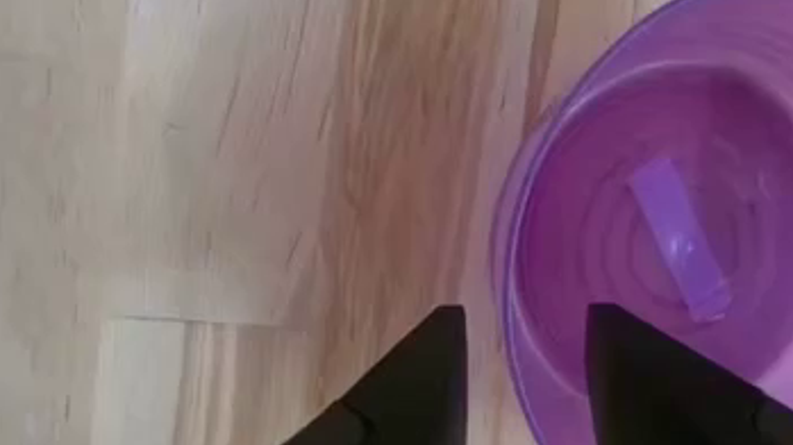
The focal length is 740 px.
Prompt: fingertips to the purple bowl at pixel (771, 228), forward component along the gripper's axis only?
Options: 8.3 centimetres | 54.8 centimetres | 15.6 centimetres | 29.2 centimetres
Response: 8.3 centimetres

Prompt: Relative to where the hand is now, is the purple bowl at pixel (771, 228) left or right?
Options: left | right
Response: right

